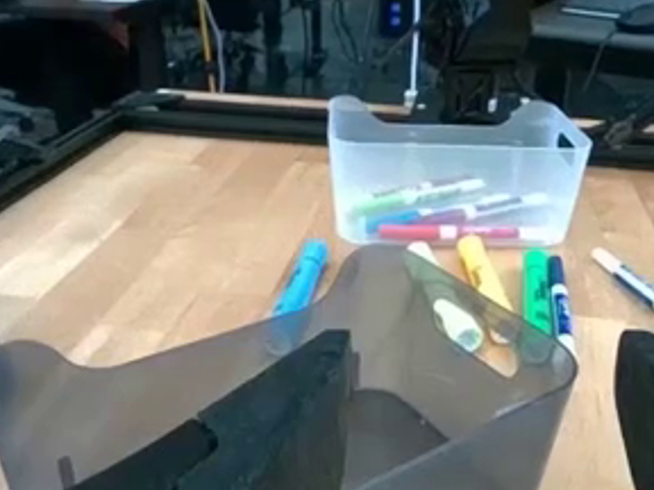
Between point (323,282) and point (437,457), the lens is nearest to point (437,457).
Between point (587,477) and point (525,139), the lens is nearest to point (587,477).
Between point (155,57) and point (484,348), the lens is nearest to point (484,348).
